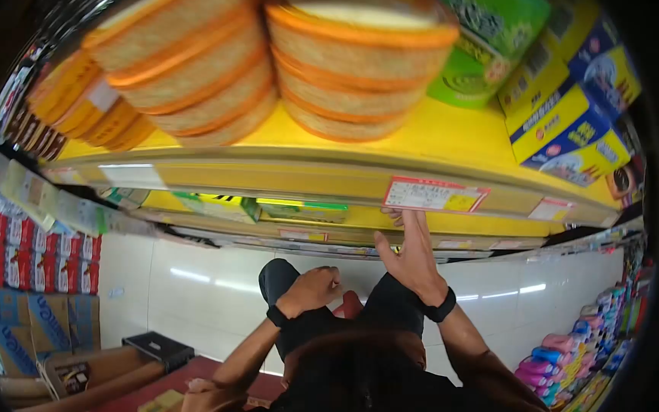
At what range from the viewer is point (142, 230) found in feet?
1.38

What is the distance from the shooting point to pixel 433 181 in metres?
0.17

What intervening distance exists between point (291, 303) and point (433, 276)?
0.796 feet

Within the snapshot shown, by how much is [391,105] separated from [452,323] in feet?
1.11

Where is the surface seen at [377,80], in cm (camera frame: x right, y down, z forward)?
(2.4, -5.9, 9.8)

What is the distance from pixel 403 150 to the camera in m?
0.16

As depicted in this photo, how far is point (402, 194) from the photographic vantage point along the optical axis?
0.18 metres

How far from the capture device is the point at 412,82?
0.331ft

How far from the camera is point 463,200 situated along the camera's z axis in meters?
0.18

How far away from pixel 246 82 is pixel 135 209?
508mm

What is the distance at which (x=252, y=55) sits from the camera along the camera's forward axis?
106mm

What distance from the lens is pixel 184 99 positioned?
9.7 cm

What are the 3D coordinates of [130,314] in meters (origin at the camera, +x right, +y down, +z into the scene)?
(-1.132, 0.648, 0.884)

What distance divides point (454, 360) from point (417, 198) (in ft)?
1.12

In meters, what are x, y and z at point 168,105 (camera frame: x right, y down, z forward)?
(-0.085, -0.055, 0.096)

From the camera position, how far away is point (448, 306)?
1.013 feet
